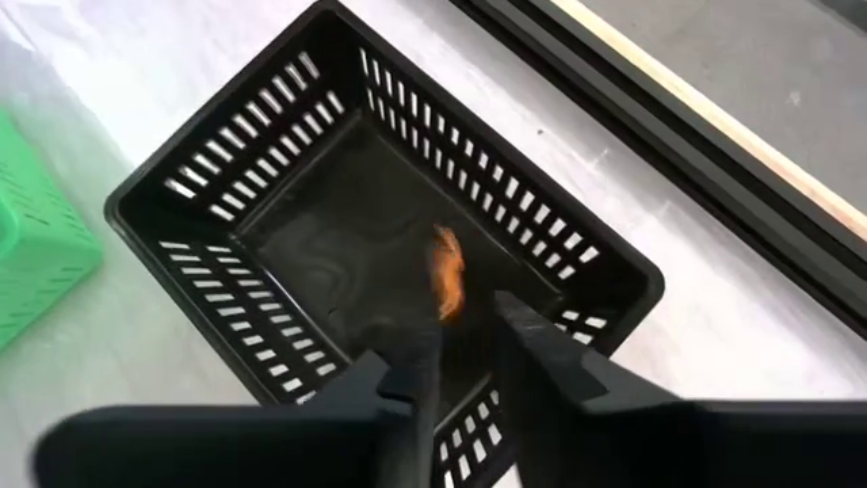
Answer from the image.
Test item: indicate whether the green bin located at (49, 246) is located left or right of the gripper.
Left.
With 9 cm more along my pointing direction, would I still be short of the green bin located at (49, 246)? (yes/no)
No.
